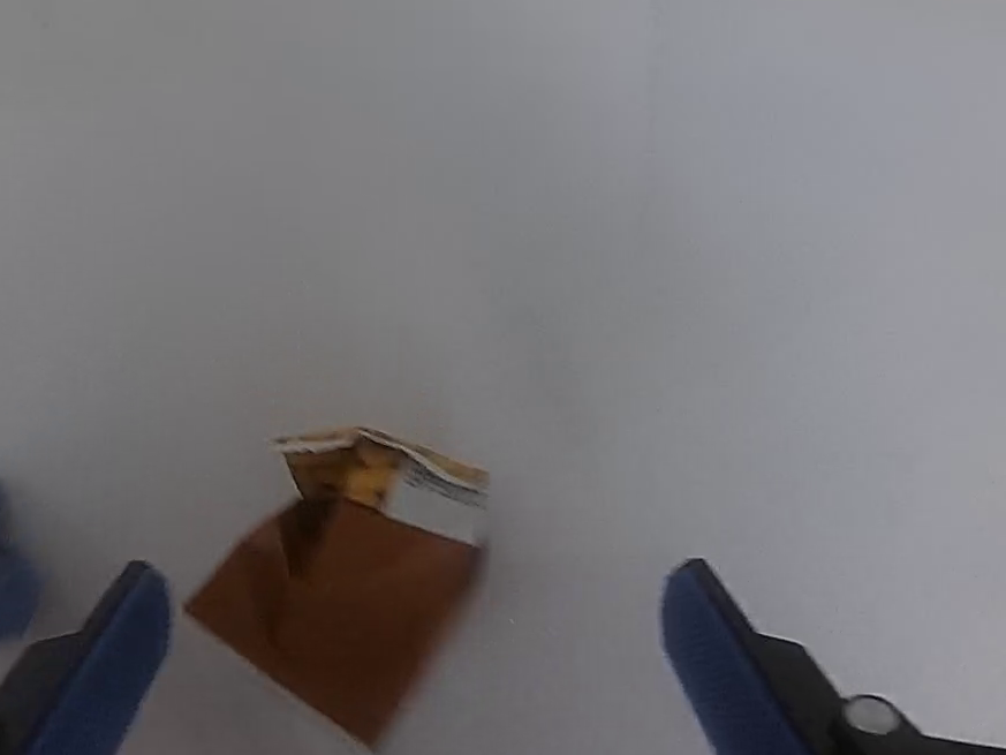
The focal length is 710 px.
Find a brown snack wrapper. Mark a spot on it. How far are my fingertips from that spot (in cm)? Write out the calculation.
Where the fingertips would meet: pixel (421, 578), depth ≈ 12.9 cm
Brown snack wrapper: pixel (347, 613), depth ≈ 13.4 cm
Ahead = object depth − fingertip depth = 13.4 − 12.9 = 0.5 cm
Right of the fingertips ≈ -1.4 cm
Down from the fingertips ≈ 0.9 cm
Straight-line distance = √(ahead² + right² + down²) = √(0.5² + (-1.4)² + 0.9²) = 1.7 cm
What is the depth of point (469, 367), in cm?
16.2
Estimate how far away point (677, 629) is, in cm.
9.8
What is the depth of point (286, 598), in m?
0.14
